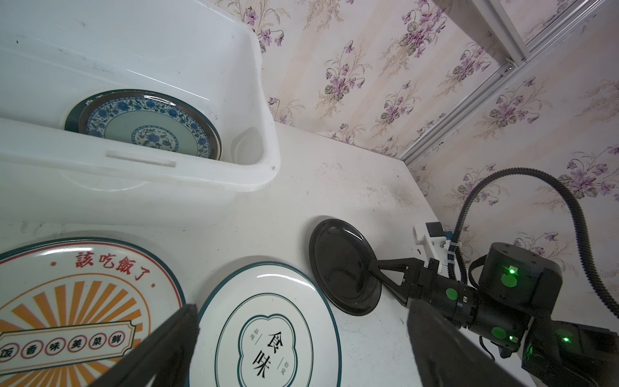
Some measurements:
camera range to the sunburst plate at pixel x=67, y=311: 0.18 m
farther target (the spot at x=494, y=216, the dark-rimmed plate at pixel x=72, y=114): The spot at x=494, y=216
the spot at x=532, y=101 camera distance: 0.58 m
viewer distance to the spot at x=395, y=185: 0.65 m
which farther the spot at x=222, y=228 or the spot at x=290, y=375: The spot at x=222, y=228
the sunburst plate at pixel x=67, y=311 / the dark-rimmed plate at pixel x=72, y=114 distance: 0.21 m
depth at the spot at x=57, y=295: 0.19 m
